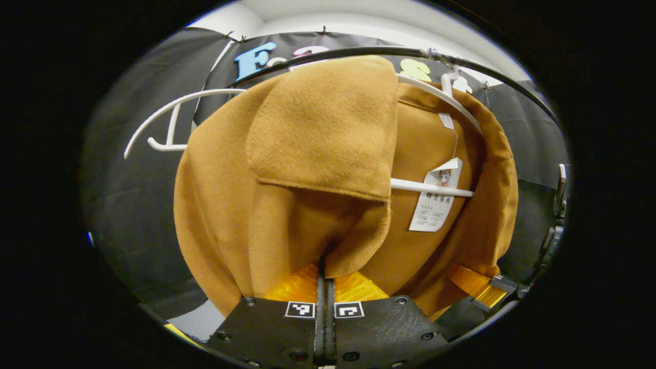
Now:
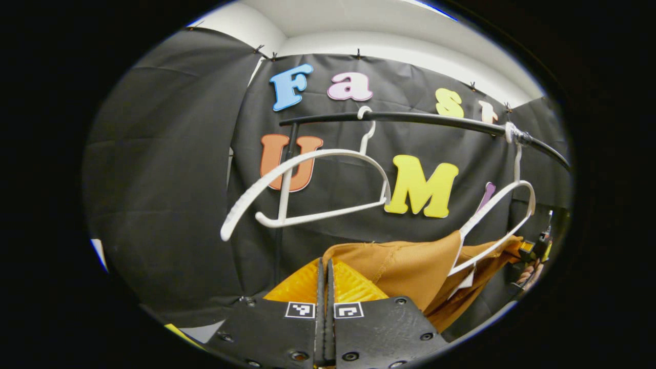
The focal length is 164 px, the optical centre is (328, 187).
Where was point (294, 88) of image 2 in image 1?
[256, 63]
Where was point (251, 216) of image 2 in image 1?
hidden
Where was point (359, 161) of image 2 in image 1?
hidden
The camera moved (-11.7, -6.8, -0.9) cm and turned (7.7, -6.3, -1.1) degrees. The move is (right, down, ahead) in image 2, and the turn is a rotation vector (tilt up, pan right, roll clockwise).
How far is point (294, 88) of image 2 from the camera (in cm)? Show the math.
In image 1: (256, 63)
Lens distortion: too large to triangulate
Depth by eye ≈ 68.0 cm
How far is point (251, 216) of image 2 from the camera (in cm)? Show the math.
In image 1: hidden, so can't triangulate
Depth by eye ≈ 74.0 cm
